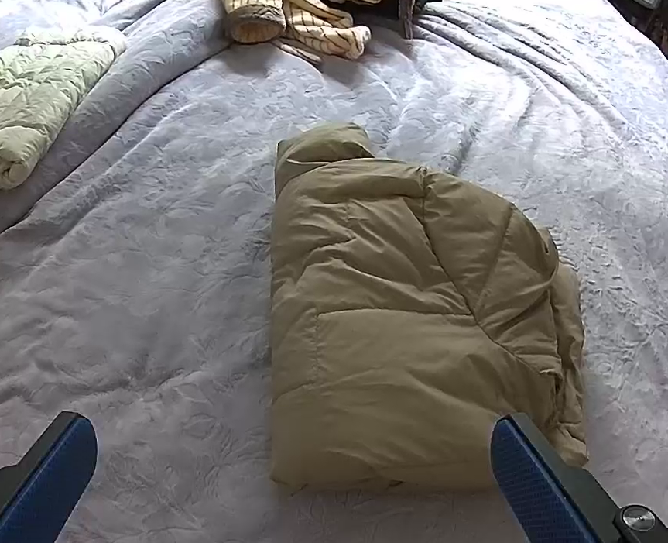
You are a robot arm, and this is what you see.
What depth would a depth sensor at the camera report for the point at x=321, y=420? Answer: 0.344 metres
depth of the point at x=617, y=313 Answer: 0.522 metres
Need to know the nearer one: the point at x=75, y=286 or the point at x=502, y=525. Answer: the point at x=502, y=525
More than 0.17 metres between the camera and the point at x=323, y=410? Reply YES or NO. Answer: YES
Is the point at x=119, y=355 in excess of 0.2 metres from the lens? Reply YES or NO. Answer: YES
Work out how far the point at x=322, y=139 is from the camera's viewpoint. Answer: 0.494 metres
